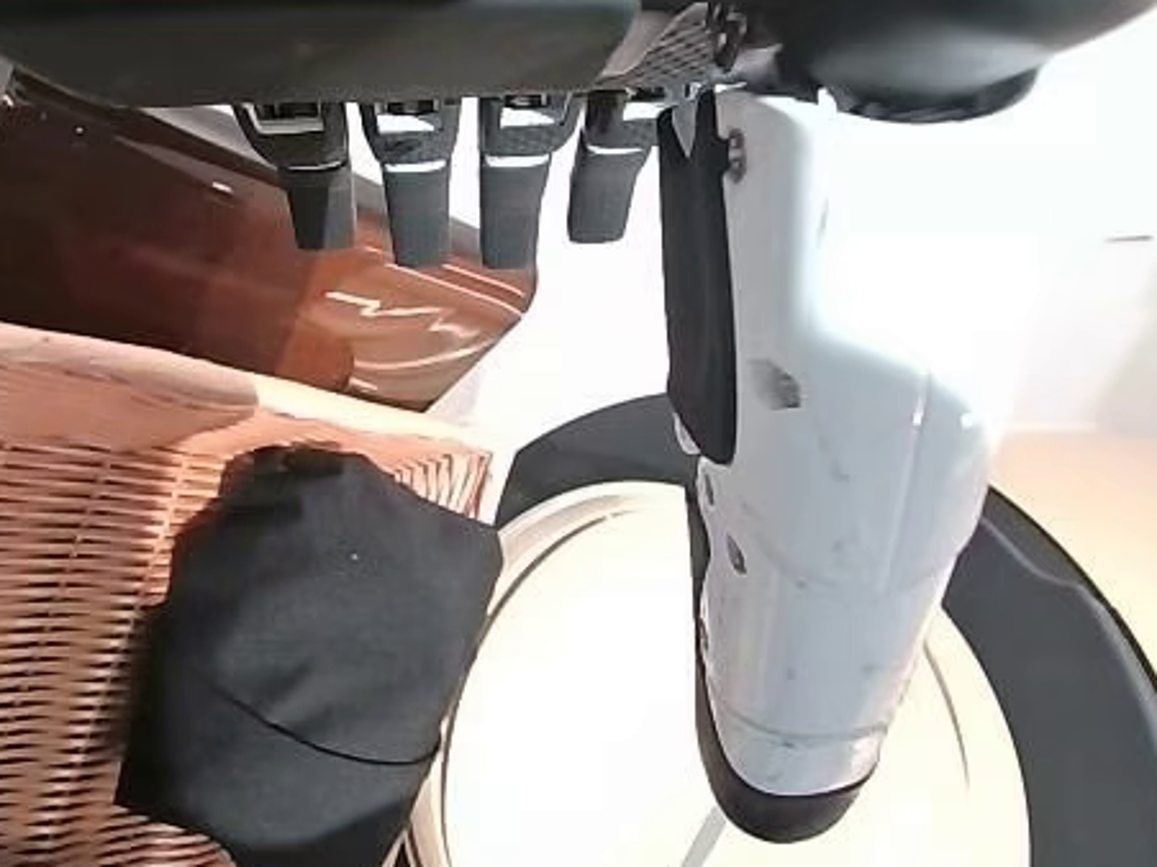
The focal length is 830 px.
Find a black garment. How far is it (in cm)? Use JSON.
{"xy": [311, 645], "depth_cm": 26.8}
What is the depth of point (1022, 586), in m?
0.299
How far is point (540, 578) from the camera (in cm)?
40.7
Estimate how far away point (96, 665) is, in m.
0.291
